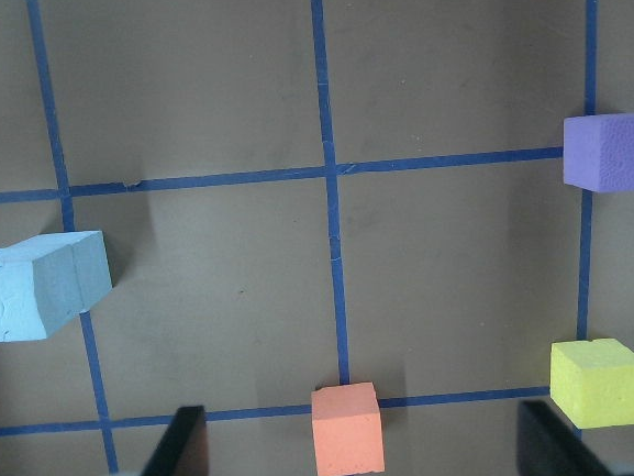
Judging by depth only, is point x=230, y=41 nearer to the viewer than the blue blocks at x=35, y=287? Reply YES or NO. NO.
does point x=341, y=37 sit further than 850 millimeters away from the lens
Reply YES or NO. NO.
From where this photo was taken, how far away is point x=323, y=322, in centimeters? I'd say 49.7 centimeters.
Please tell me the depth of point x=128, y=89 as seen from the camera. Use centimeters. It's 44.8 centimeters away.
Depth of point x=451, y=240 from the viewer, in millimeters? Point x=451, y=240 sits about 479 millimeters away.
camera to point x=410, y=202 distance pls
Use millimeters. The depth is 471 millimeters.
